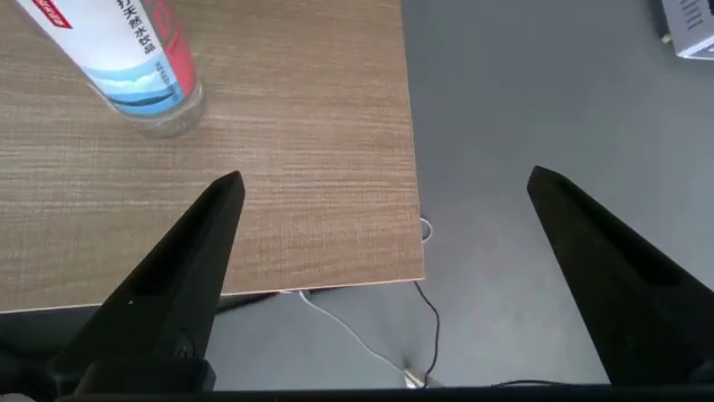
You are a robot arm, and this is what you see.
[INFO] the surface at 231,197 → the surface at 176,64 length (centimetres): 11.9
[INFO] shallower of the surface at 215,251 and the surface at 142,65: surface at 215,251
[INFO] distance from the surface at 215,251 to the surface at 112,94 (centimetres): 13.9
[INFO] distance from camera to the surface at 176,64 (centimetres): 19.1
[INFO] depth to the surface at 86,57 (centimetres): 15.2
